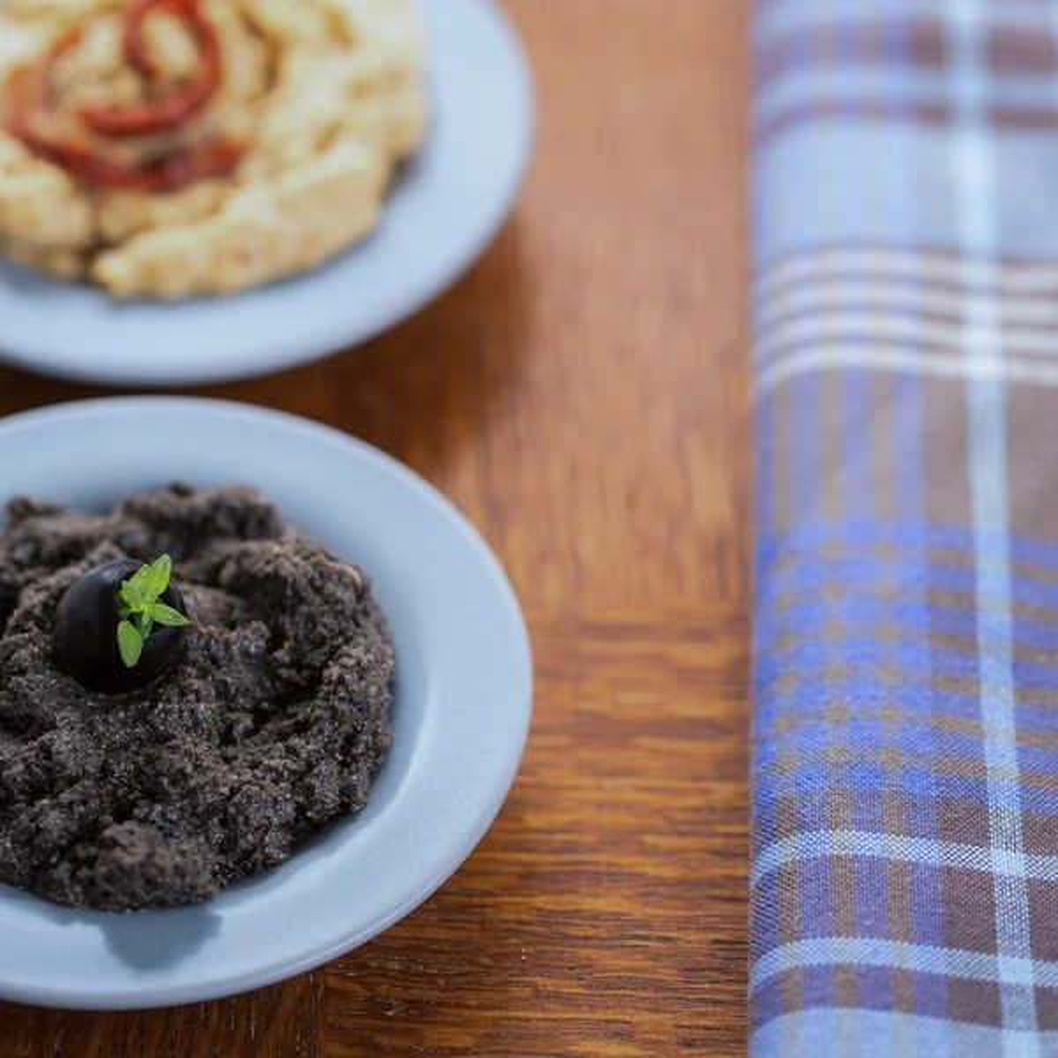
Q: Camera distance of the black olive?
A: 35.7 cm
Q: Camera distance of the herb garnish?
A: 35.4 cm
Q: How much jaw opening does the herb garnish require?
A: 1.1 cm
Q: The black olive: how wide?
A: 1.9 cm
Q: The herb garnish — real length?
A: 1.7 cm
